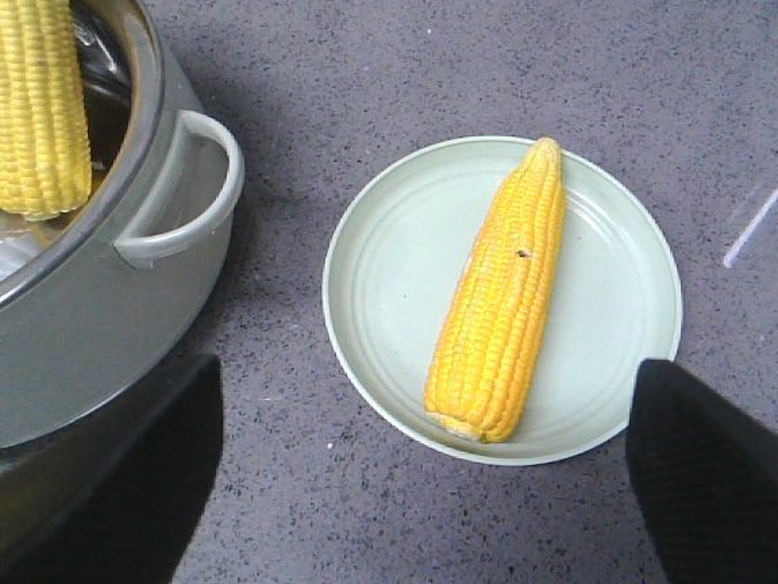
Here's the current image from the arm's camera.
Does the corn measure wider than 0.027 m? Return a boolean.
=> True
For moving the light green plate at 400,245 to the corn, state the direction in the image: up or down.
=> down
